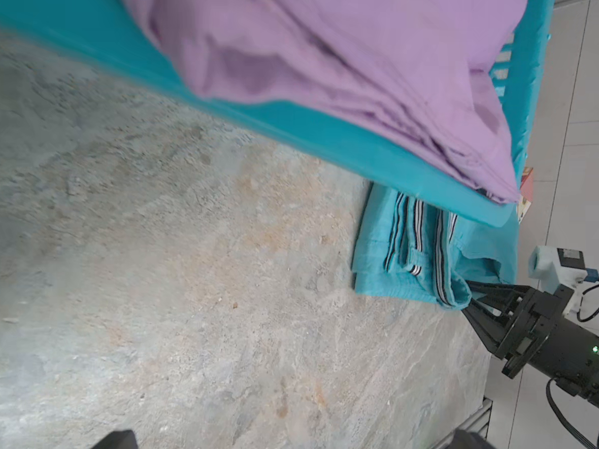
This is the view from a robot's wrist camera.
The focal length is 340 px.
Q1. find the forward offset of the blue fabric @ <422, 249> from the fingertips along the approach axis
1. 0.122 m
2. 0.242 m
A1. 2.

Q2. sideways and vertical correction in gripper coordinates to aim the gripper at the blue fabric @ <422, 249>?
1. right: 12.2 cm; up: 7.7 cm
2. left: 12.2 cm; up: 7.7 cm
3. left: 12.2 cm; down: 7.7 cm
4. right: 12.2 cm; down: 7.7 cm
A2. 4.

